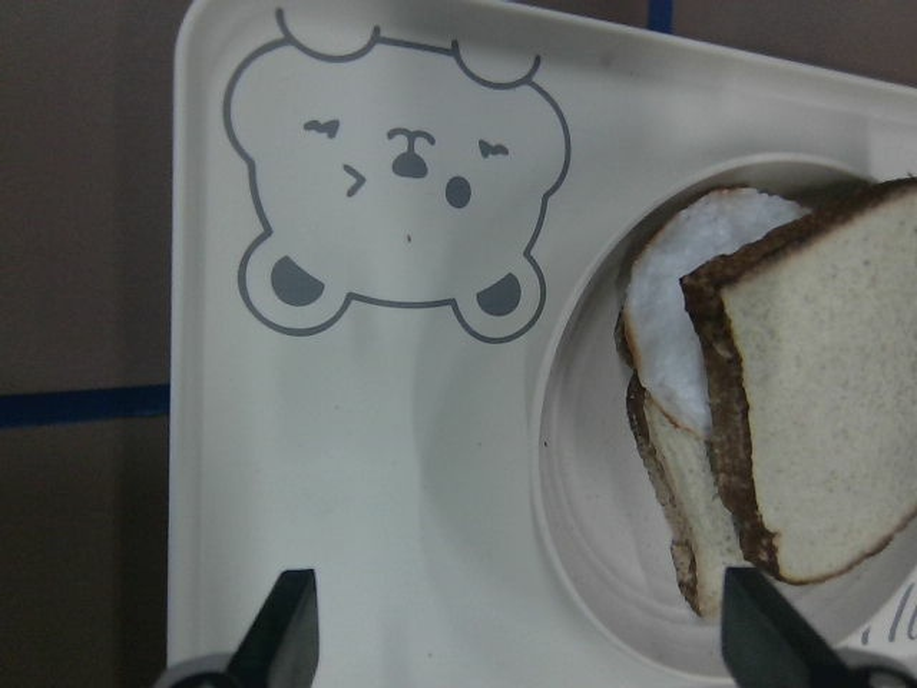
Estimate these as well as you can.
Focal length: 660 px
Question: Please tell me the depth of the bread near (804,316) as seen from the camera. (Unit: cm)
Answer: 20.8 cm.

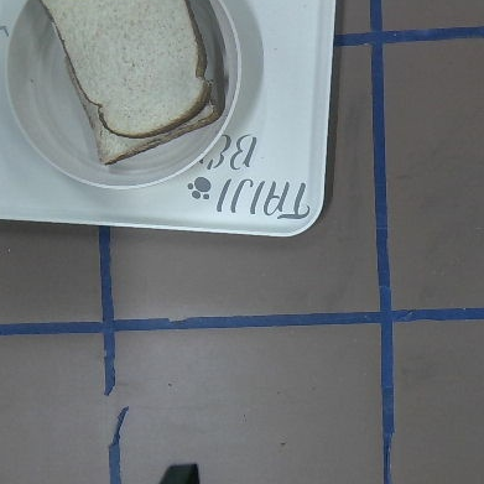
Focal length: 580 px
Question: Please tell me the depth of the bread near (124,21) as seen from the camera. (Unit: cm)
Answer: 45.0 cm.

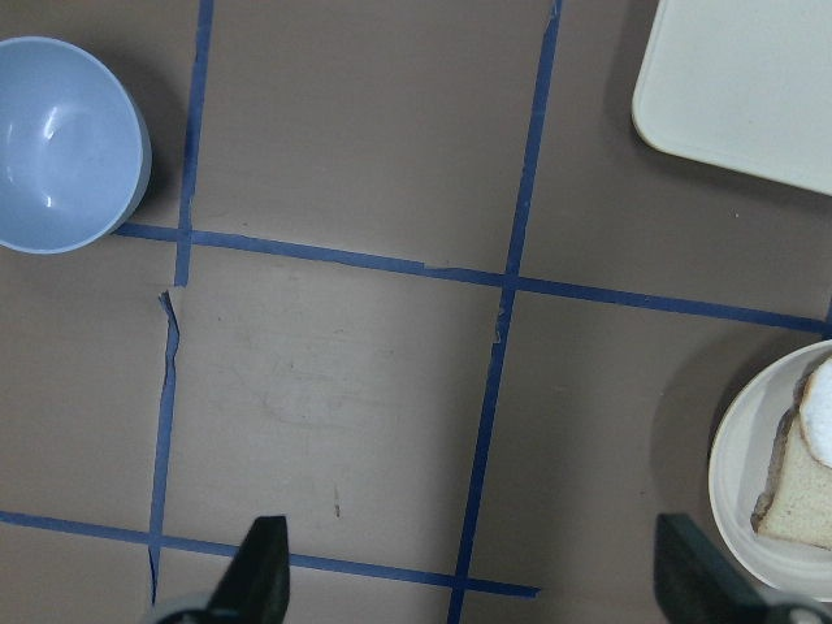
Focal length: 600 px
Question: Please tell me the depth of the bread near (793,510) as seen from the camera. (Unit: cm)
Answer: 44.2 cm.

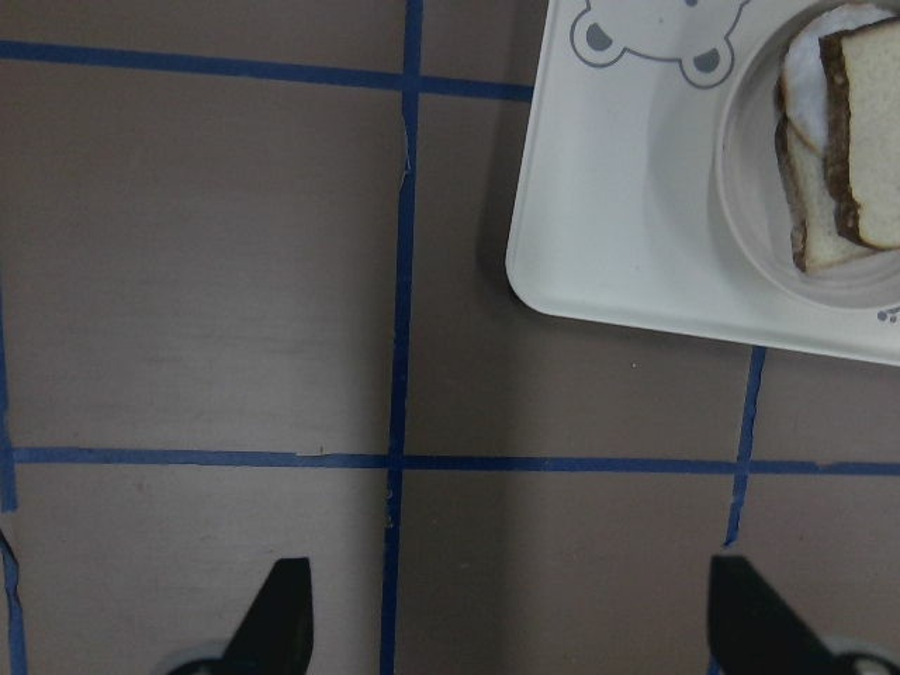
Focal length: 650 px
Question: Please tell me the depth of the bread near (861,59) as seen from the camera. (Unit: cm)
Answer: 35.3 cm.

